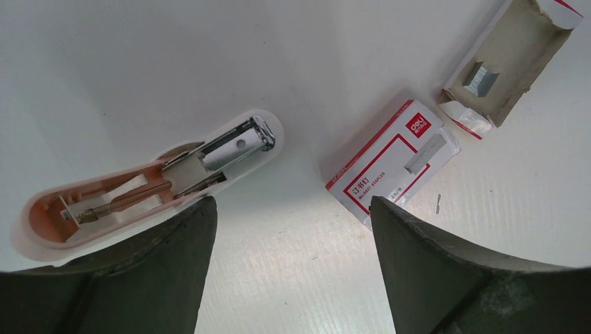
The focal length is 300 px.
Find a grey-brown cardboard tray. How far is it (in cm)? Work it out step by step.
Location: (519, 52)
Opposite edges: (478, 37), (534, 80)
Size in pixels = √((534 − 478)² + (80 − 37)²) = 71 px
True size ≈ 4.1 cm
Distance from the camera = focal length × true size / size in pixels = 300 × 4.1 / 71 = 17.3 cm
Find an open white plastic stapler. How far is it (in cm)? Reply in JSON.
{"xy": [139, 188], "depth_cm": 14.1}
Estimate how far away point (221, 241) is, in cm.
17.4
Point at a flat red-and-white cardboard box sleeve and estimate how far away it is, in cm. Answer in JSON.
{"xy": [394, 164], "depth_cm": 15.9}
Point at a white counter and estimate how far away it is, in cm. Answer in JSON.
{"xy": [279, 69], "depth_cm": 15.8}
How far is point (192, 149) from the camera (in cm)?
16.0
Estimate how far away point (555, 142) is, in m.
0.185
